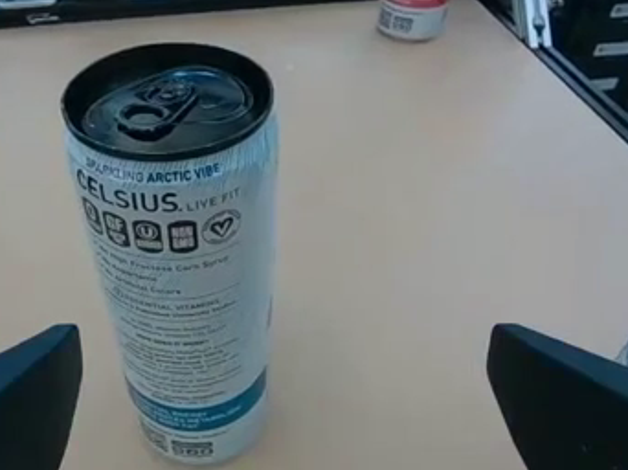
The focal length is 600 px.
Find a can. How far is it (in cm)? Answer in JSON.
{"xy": [173, 261], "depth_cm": 15.2}
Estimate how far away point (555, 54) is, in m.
0.484
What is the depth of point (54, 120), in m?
0.426
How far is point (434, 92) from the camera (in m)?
0.450
